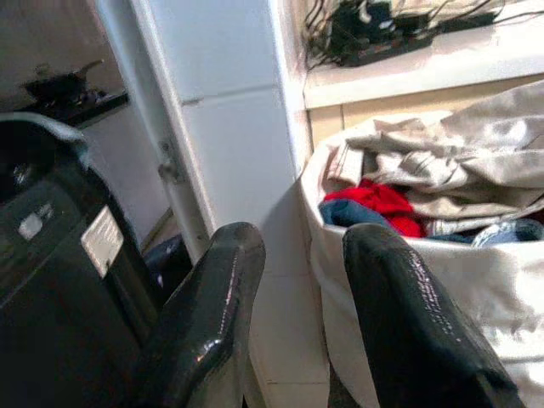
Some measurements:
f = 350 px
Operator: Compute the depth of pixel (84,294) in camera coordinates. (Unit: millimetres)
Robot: 320
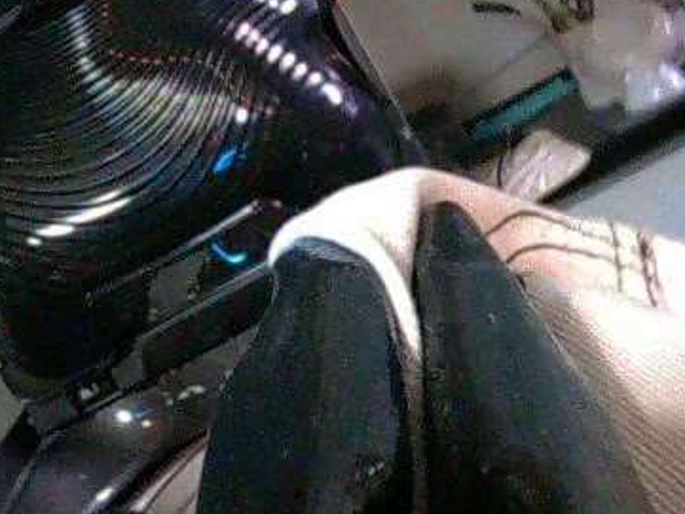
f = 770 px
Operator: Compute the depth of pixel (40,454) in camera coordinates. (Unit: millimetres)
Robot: 731
